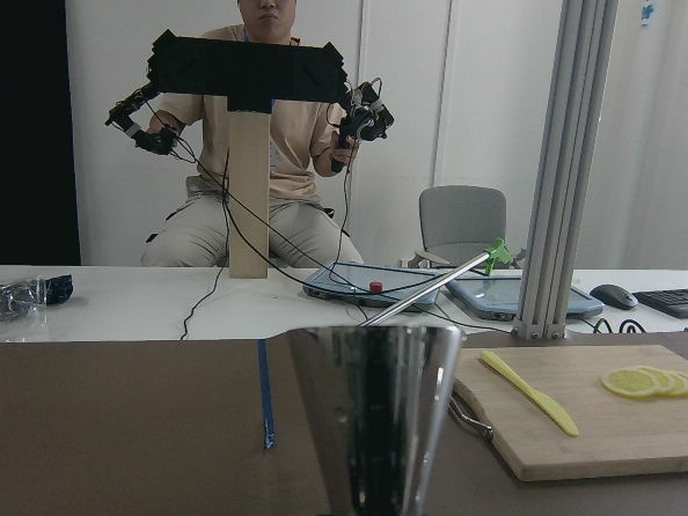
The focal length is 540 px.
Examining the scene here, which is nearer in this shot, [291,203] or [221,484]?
[221,484]

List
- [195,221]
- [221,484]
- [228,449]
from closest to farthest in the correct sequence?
[221,484] < [228,449] < [195,221]

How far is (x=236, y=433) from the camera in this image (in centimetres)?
51.1

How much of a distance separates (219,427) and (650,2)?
2.666m

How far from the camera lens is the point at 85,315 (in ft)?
3.395

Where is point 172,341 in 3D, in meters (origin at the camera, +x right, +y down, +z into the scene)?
(-0.223, 0.109, 0.696)

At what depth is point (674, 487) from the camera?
474 millimetres

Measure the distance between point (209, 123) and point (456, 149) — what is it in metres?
1.442

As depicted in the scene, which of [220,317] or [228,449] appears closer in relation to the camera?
[228,449]

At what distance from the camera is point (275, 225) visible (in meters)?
1.670

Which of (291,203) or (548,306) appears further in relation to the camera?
(291,203)

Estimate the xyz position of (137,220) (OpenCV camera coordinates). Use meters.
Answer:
(-0.946, -0.172, 2.450)

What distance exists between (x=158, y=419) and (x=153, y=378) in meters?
0.086

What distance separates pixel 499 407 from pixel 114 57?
7.501 ft

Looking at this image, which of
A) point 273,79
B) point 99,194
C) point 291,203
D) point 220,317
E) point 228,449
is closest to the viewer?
point 228,449

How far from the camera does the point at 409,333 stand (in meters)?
0.135

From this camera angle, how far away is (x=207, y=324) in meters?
1.026

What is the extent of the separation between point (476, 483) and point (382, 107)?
104.2 centimetres

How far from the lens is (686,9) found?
2311 mm

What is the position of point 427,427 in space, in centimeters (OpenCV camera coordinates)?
(2.1, 4.3, 13.6)

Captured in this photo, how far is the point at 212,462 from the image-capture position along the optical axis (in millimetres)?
467

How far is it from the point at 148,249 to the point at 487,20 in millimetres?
2003

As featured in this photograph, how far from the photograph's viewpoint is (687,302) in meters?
1.277
